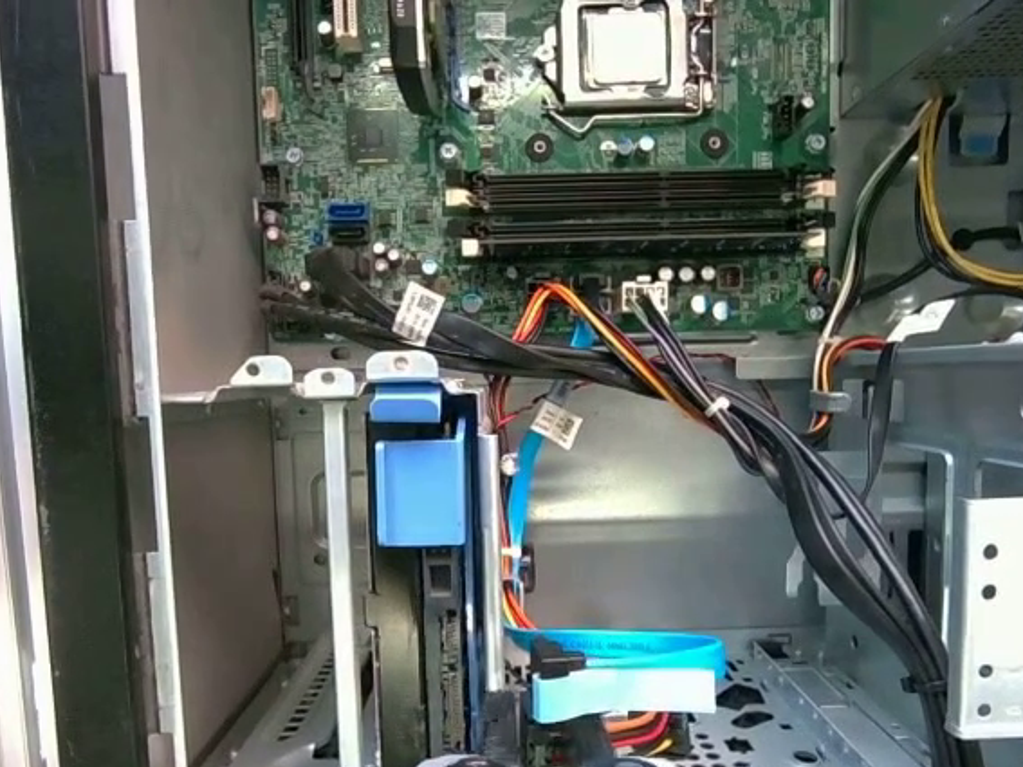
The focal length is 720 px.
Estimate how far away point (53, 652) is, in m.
0.162
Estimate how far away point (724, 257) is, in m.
0.308
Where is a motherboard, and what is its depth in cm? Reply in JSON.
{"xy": [616, 148], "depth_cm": 30.5}
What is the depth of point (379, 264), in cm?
30.2
